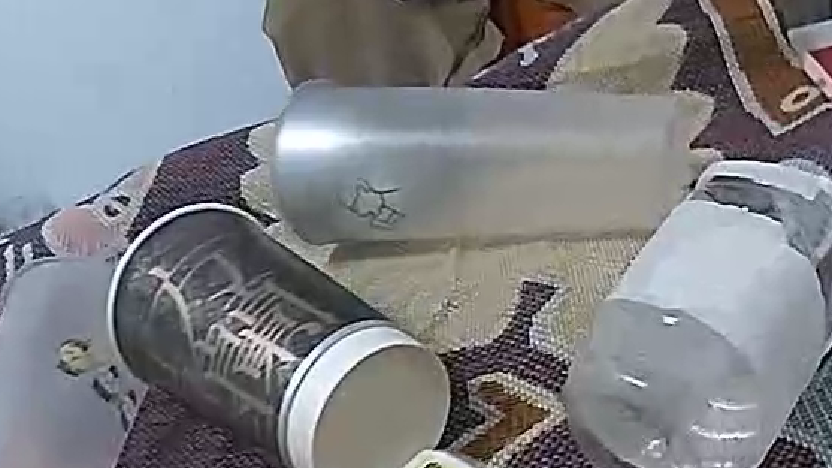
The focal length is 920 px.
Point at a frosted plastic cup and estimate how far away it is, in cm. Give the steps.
Position in the image: (369, 165)
Edges: (483, 88), (483, 239)
Size in the image = 239 - 88 = 151 px
Physical size ≈ 7.1 cm
Distance = focal length * physical size / size in the image = 920 * 7.1 / 151 = 43.3 cm
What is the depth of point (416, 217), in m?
0.43
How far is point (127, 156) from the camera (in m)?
1.89
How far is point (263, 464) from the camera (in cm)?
37.3
